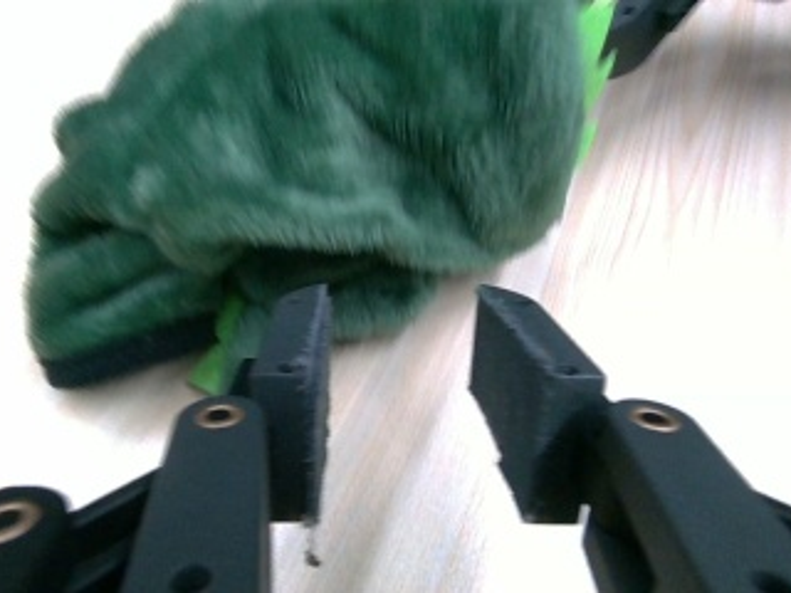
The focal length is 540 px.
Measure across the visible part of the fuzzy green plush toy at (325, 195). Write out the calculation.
Physical size ≈ 15.2 cm
Edge pixels: (38, 195), (564, 195)
Apparent size = 564 - 38 = 526 px
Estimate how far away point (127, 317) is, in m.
0.156
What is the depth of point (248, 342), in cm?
15.7
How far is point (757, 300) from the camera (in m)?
0.183
